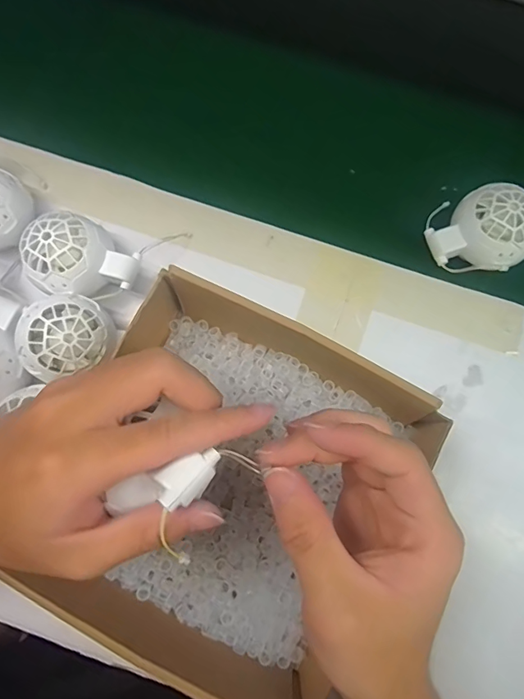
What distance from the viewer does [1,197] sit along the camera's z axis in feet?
1.088

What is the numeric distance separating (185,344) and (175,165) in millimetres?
347

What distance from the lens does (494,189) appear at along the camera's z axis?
31.7 centimetres

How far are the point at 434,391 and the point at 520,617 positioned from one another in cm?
16.5

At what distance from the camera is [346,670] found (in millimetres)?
179

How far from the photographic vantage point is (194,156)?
58.1 cm

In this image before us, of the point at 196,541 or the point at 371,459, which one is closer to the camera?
the point at 371,459

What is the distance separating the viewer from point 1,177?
1.107 ft

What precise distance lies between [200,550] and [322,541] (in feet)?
0.528

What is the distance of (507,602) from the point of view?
0.306 m

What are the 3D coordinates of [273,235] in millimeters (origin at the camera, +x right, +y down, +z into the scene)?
(10, -93, 364)

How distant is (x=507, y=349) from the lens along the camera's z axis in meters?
0.333

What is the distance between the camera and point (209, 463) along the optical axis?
18.9 centimetres

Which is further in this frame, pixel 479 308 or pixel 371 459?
pixel 479 308

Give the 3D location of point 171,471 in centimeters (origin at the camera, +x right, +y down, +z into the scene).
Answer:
(-3.7, 5.0, 18.5)

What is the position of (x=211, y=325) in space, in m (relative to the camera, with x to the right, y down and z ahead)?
(-0.038, -0.018, 0.342)

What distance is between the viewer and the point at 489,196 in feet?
1.036

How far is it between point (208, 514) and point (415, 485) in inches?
3.43

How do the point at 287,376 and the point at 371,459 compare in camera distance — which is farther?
the point at 287,376

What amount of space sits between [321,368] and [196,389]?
0.151 metres

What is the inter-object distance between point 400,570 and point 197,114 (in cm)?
55.1
